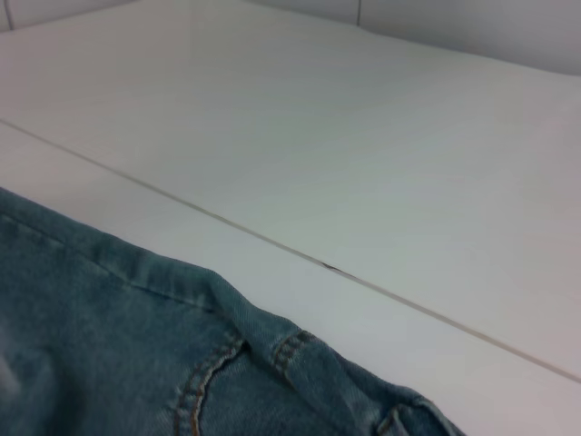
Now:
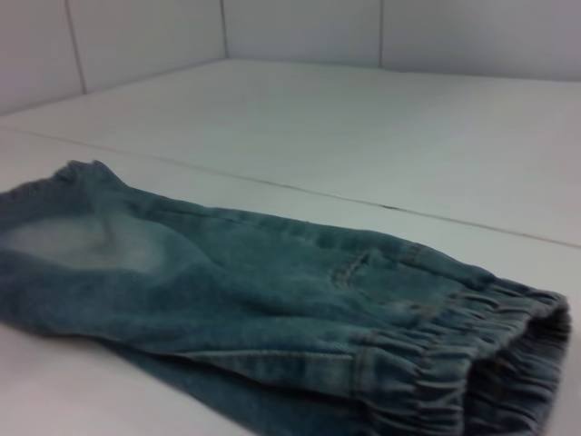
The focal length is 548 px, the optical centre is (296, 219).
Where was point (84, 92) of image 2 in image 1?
[11, 26]
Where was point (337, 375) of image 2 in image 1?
out of view
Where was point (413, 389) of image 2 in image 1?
out of view
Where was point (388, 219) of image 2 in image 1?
[326, 292]
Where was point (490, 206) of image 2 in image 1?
[450, 280]
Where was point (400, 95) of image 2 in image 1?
[375, 72]
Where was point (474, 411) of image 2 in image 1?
out of view
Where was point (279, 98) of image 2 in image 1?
[236, 60]
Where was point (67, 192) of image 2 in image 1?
out of view
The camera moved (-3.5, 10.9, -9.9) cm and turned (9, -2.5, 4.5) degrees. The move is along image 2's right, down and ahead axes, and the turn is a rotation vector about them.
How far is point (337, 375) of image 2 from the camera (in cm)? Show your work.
In image 1: out of view, so can't triangulate
Depth by eye ~ 24.3 cm
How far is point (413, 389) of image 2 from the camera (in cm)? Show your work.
In image 1: out of view, so can't triangulate
Depth by eye ~ 22.7 cm
